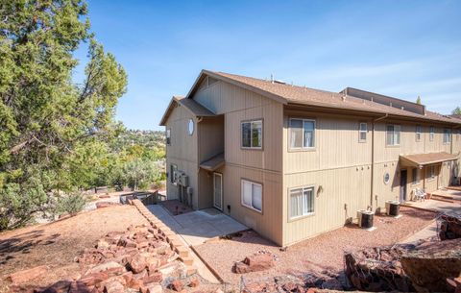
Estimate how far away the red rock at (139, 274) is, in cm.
625.0
